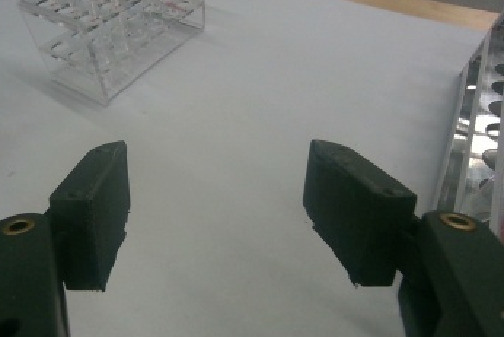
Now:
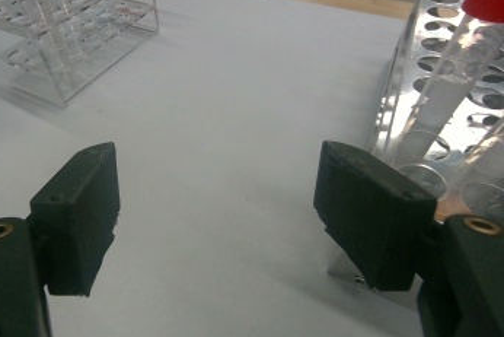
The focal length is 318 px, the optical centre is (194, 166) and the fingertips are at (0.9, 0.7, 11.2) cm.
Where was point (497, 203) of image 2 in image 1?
out of view
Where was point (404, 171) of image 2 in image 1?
out of view
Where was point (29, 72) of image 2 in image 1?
[73, 66]
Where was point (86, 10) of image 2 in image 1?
[137, 4]
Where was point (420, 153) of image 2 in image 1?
out of view
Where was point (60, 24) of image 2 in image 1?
[110, 18]
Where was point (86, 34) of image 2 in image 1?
[132, 29]
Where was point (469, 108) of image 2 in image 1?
out of view
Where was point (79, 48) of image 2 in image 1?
[125, 44]
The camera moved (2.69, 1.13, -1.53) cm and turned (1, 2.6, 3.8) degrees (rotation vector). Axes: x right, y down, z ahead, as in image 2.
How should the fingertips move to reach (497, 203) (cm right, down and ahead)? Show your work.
In image 1: out of view, so can't triangulate
Depth by eye ≈ 12.3 cm
Right of the camera = (x - centre x) * depth / focal length = (497 - 194) * 12.3 / 318 = 11.7 cm
Down from the camera = (y - centre y) * depth / focal length = (203 - 166) * 12.3 / 318 = 1.4 cm
Offset = (right, down, depth) - fingertips = (11.7, 1.4, 12.3) - (0.9, 0.7, 11.2) = (10.8, 0.7, 1.1) cm
If I closed now, would that point be between the fingertips? no
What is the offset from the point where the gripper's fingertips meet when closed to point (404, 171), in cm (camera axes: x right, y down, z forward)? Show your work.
In image 1: out of view, so can't triangulate
Depth by eye ≈ 13.4 cm
Right of the camera = (x - centre x) * depth / focal length = (404 - 194) * 13.4 / 318 = 8.8 cm
Down from the camera = (y - centre y) * depth / focal length = (171 - 166) * 13.4 / 318 = 0.2 cm
Offset = (right, down, depth) - fingertips = (8.8, 0.2, 13.4) - (0.9, 0.7, 11.2) = (7.9, -0.5, 2.2) cm
If I closed now, would that point be between the fingertips? no
